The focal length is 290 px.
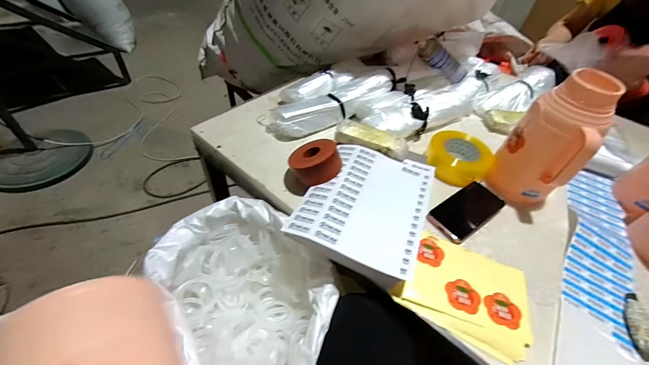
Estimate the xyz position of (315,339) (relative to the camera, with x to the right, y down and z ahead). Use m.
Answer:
(-0.013, 0.242, 0.448)

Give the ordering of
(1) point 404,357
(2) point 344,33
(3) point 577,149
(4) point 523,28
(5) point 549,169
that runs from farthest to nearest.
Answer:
(4) point 523,28 > (2) point 344,33 > (5) point 549,169 > (3) point 577,149 > (1) point 404,357

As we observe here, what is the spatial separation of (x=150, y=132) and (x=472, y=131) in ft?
4.836

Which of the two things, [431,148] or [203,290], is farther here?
[431,148]

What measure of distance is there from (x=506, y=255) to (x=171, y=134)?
1.581 metres

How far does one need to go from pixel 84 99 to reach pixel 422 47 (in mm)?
1498

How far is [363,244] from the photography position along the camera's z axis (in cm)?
46.9

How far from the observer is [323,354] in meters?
0.440

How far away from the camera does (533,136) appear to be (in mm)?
551

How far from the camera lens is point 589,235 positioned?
0.550m

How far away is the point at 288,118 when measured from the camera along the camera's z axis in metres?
0.666

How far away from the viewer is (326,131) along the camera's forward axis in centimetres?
69.8

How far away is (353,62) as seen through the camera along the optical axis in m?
0.914

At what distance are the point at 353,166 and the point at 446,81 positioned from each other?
480 millimetres

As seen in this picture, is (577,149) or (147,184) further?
(147,184)

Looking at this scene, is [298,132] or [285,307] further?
[298,132]

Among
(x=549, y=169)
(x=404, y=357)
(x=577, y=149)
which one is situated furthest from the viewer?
(x=549, y=169)

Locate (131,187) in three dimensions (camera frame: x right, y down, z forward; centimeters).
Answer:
(-80.5, 2.1, 121.5)

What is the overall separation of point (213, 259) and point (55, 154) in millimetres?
1254

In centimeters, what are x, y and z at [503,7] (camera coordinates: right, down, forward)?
(130.4, -127.7, 212.4)

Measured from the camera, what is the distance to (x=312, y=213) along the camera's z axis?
1.628 ft

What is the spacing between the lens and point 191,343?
1.404 feet

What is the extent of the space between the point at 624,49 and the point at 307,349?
1193mm
